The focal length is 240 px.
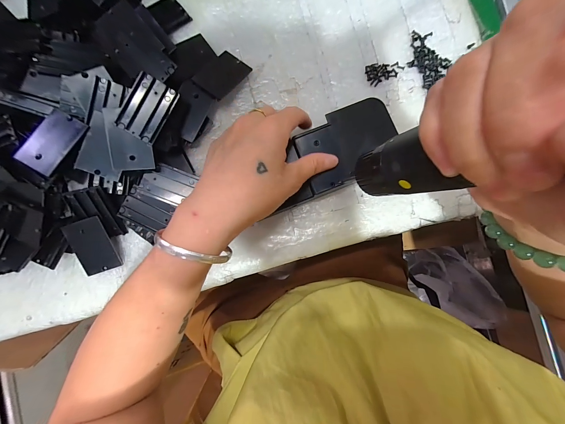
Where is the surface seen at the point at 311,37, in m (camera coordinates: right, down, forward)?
(0.031, -0.192, 0.267)

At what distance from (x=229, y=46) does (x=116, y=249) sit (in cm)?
24.4

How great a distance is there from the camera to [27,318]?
25.1 centimetres

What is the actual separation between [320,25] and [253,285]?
17.07 inches

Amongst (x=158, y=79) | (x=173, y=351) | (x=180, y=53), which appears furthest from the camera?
(x=180, y=53)

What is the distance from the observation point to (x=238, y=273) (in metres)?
0.258

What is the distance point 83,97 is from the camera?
0.217 meters

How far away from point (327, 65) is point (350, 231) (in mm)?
182

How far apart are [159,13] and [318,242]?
292 millimetres

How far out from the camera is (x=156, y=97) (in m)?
0.223

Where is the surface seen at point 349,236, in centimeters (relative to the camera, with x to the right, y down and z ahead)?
(7.1, 2.6, 25.9)

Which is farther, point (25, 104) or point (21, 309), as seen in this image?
point (21, 309)

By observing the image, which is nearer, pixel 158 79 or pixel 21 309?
pixel 158 79

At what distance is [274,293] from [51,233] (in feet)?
1.099

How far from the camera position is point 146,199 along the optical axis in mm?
241

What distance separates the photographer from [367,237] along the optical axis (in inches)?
10.26

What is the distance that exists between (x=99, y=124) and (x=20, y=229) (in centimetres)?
12.6

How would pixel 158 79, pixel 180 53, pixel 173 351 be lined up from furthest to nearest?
pixel 180 53 > pixel 158 79 > pixel 173 351

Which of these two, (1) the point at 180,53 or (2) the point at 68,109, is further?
(1) the point at 180,53

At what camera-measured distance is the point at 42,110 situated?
0.724ft

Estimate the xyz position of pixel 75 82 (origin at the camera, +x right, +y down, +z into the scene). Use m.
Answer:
(-0.183, -0.114, 0.214)

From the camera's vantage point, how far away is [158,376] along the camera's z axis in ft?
0.670

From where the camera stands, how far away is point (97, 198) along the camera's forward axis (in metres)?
0.230
